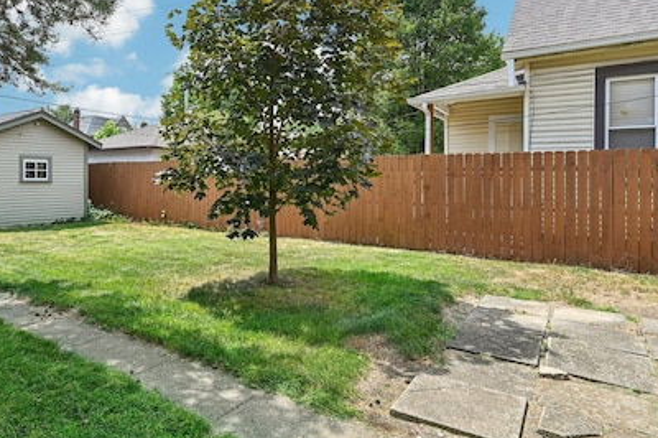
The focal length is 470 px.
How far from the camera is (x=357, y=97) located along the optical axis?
4.67 meters

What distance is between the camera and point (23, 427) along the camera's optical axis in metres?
2.17

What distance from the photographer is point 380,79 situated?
15.9 ft

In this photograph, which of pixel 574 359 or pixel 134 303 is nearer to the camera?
pixel 574 359

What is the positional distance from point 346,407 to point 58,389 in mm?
1668

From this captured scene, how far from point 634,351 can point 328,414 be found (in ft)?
8.24

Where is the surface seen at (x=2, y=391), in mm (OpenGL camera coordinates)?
(-1886, -997, -2498)

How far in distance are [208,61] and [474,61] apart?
18.0 metres

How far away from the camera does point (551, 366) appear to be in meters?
3.49

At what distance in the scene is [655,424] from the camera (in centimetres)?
279

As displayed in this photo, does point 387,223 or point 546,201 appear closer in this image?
point 546,201

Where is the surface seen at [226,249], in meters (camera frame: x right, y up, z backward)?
(-1.77, -0.51, -7.79)

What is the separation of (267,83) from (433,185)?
14.9ft

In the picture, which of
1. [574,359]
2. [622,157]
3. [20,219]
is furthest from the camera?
[20,219]

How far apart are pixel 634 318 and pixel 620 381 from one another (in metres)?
1.67

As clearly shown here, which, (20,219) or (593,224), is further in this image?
(20,219)

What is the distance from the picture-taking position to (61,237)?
901cm

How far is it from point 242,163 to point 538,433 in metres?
3.08

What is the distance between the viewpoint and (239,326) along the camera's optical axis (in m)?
3.89

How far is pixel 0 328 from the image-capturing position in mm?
3520

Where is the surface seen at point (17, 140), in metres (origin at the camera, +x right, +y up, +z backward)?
(-8.18, 2.04, -10.98)

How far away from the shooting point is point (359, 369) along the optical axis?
3.20 meters

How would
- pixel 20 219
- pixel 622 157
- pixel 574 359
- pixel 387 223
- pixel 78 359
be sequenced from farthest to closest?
pixel 20 219, pixel 387 223, pixel 622 157, pixel 574 359, pixel 78 359
